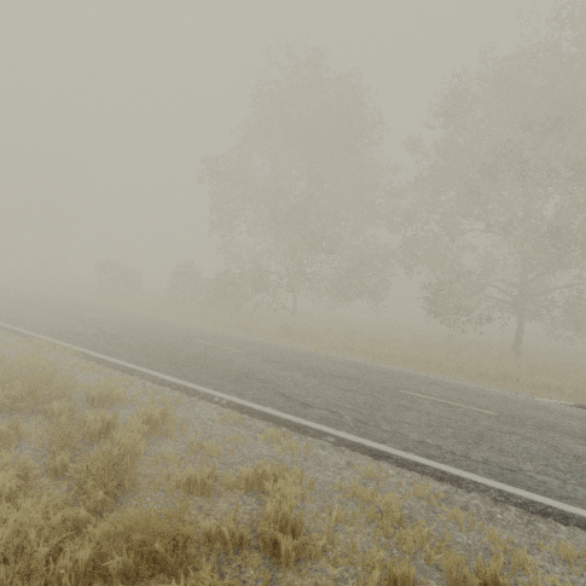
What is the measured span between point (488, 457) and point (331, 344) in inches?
452

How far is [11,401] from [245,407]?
155 inches

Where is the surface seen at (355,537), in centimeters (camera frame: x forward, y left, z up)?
(444, -70, -265)

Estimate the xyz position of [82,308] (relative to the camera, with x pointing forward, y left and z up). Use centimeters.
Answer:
(1891, 989, -66)

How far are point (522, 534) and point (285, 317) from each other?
858 inches

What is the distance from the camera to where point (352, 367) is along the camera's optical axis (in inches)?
488

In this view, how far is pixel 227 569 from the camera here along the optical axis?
3839mm

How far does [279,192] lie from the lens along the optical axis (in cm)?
2633

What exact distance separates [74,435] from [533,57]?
908 inches

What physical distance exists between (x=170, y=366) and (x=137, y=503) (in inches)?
233

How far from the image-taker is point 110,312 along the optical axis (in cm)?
1894

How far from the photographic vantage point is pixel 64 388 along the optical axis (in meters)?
7.32

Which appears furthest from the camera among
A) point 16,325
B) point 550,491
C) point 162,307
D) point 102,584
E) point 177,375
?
point 162,307

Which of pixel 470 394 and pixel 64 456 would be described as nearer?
pixel 64 456

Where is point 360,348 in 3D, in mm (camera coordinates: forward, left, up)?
(17320, -3051, -2415)

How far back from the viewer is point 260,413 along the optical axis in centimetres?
770

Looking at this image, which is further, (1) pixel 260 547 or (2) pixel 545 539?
(2) pixel 545 539

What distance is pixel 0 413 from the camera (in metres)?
6.70

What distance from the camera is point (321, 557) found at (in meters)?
4.00

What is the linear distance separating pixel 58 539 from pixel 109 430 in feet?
8.28

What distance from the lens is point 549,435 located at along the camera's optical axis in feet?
25.6

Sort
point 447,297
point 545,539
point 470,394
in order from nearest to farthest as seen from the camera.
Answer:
point 545,539, point 470,394, point 447,297
